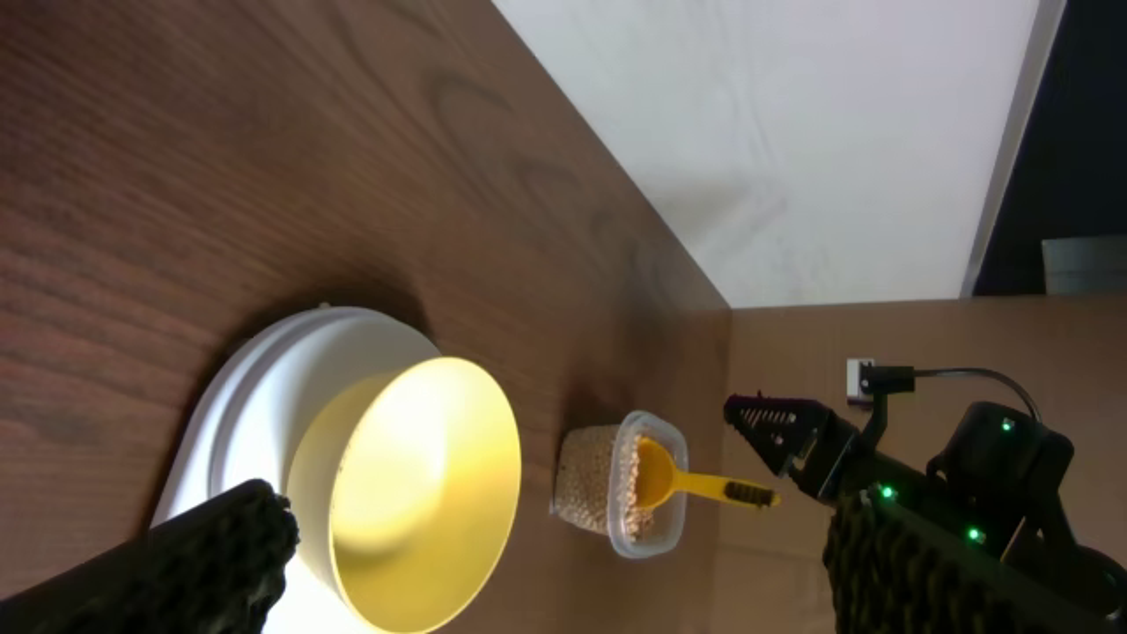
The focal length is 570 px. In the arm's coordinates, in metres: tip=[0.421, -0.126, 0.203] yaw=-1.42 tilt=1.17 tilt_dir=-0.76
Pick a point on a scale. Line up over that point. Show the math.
Scale: pixel (229, 423)
Where the gripper would land: (18, 452)
Error right in the picture ~ 0.054 m
Error up in the picture ~ 0.008 m
Picture right, in the arm's axes = (cos(yaw), sin(yaw)) = (cos(-1.42), sin(-1.42)) = (0.150, -0.989)
Picture up, in the arm's axes = (-sin(yaw), cos(yaw)) = (0.989, 0.150)
Move = error right * picture right + error up * picture up = 0.054 * (0.150, -0.989) + 0.008 * (0.989, 0.150) = (0.016, -0.052) m
Goal = tip + move = (0.421, -0.126) + (0.016, -0.052) = (0.437, -0.178) m
Distance to move = sqrt(0.016**2 + (-0.052)**2) = 0.054 m
Lined up already (within 0.02 m)? 0.054 >= 0.02, so no
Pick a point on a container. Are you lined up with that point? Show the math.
Container: pixel (608, 493)
Where the gripper would land: (18, 452)
Error right in the picture ~ 0.341 m
Error up in the picture ~ -0.055 m
Picture right, in the arm's axes = (cos(yaw), sin(yaw)) = (cos(-1.42), sin(-1.42)) = (0.150, -0.989)
Picture up, in the arm's axes = (-sin(yaw), cos(yaw)) = (0.989, 0.150)
Move = error right * picture right + error up * picture up = 0.341 * (0.150, -0.989) + (-0.055) * (0.989, 0.150) = (-0.003, -0.345) m
Goal = tip + move = (0.421, -0.126) + (-0.003, -0.345) = (0.418, -0.471) m
Distance to move = sqrt((-0.003)**2 + (-0.345)**2) = 0.345 m
Lined up (within 0.02 m)? 0.345 >= 0.02, so no
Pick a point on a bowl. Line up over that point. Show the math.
Bowl: pixel (414, 493)
Where the gripper would land: (18, 452)
Error right in the picture ~ 0.150 m
Error up in the picture ~ -0.031 m
Picture right, in the arm's axes = (cos(yaw), sin(yaw)) = (cos(-1.42), sin(-1.42)) = (0.150, -0.989)
Picture up, in the arm's axes = (-sin(yaw), cos(yaw)) = (0.989, 0.150)
Move = error right * picture right + error up * picture up = 0.150 * (0.150, -0.989) + (-0.031) * (0.989, 0.150) = (-0.008, -0.153) m
Goal = tip + move = (0.421, -0.126) + (-0.008, -0.153) = (0.413, -0.279) m
Distance to move = sqrt((-0.008)**2 + (-0.153)**2) = 0.153 m
Lined up already (within 0.02 m)? 0.153 >= 0.02, so no
